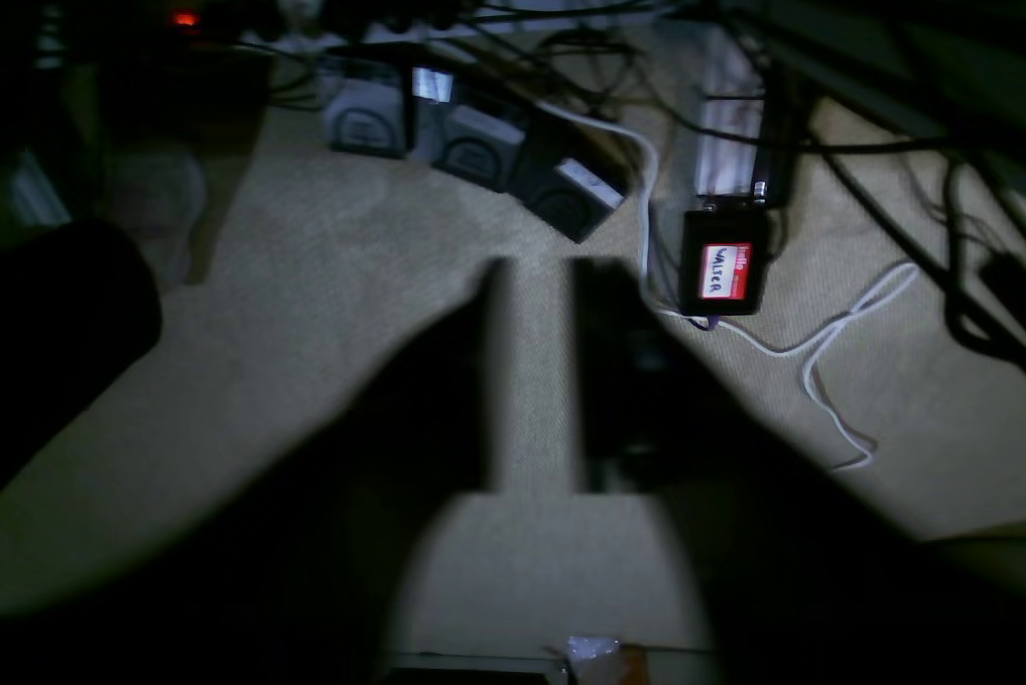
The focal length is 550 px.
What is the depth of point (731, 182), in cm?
58.8
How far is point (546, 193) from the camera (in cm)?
63.6
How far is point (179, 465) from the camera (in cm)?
93.2
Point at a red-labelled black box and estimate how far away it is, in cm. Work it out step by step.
Position in the image: (728, 272)
Edges: (724, 210), (724, 315)
Apparent span = 315 − 210 = 105 px
Physical span ≈ 12.7 cm
Distance = focal length × physical span ÷ apparent span = 550 × 12.7 ÷ 105 = 66.5 cm
